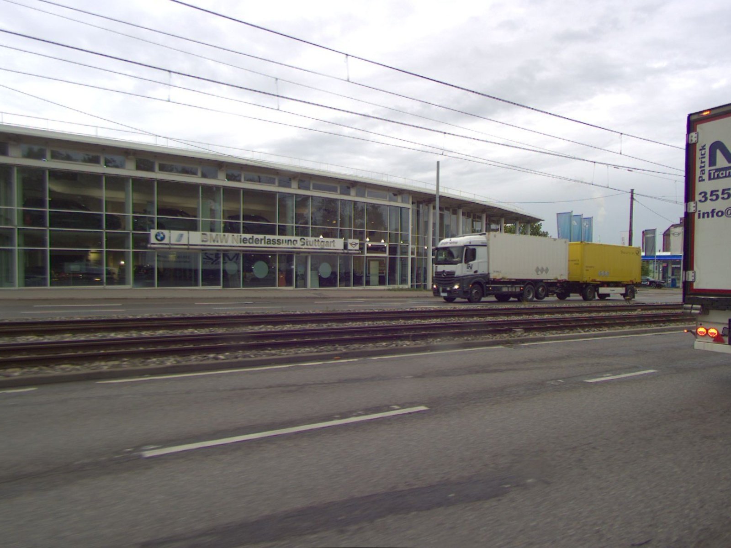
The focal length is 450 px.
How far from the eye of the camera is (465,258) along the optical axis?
84.5ft

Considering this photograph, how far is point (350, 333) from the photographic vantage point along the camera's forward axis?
9.77 m

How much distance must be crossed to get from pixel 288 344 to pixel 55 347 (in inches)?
159

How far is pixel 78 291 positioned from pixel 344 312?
1478 cm

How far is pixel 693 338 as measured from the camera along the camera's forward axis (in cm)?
645

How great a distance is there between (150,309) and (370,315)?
6.61 m

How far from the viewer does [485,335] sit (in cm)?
1041

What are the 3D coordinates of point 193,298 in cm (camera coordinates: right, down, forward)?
(-792, 109, 2070)

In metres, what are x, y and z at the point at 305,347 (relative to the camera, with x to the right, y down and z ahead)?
(-1.11, 1.30, 8.31)

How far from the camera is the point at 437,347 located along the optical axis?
929cm

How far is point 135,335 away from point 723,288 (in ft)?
32.5

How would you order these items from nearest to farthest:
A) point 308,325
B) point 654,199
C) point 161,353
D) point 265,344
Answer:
point 654,199 < point 161,353 < point 265,344 < point 308,325

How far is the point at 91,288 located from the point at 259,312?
45.3ft

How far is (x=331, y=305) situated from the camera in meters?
16.6

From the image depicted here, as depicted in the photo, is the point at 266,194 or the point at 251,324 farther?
the point at 266,194

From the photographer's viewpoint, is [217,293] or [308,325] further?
[217,293]

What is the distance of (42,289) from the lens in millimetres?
21428

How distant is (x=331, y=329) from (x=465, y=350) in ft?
10.9

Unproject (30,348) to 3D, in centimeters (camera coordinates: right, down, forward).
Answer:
(-579, 124, 777)

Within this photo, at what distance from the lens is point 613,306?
21.1m

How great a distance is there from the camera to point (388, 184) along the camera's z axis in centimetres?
3755

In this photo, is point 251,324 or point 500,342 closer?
point 500,342

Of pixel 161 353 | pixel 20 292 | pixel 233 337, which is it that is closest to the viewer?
pixel 161 353
